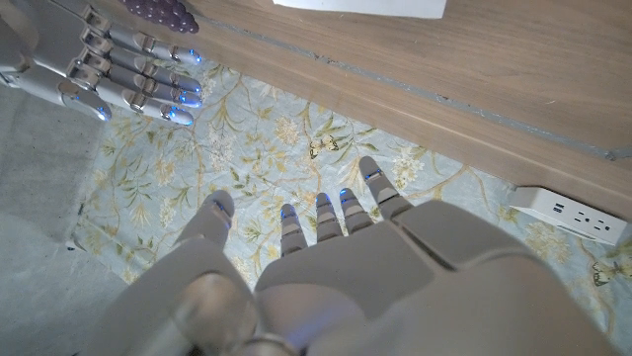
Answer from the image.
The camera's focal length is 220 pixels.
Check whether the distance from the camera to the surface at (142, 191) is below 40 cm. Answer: no
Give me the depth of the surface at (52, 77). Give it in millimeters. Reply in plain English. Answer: The camera sees the surface at (52, 77) at a depth of 215 mm.
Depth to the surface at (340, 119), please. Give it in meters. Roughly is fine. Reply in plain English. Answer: The z-distance from the camera to the surface at (340, 119) is 0.60 m.
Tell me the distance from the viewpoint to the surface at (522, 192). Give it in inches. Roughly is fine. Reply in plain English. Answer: The surface at (522, 192) sits 18 in from the camera.
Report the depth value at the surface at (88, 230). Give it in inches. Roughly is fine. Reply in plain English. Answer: The range from the camera to the surface at (88, 230) is 35 in.
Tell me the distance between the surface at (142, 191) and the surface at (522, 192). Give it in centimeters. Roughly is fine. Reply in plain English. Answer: Going straight from the surface at (142, 191) to the surface at (522, 192) covers 110 cm.
